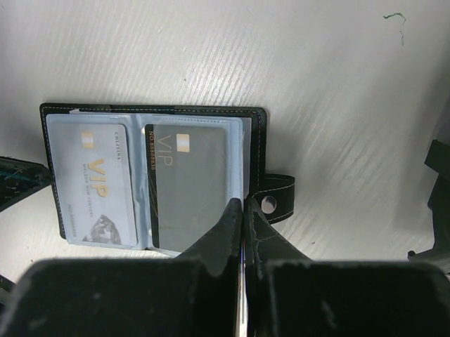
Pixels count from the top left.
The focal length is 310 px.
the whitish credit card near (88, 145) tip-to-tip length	8.5 centimeters
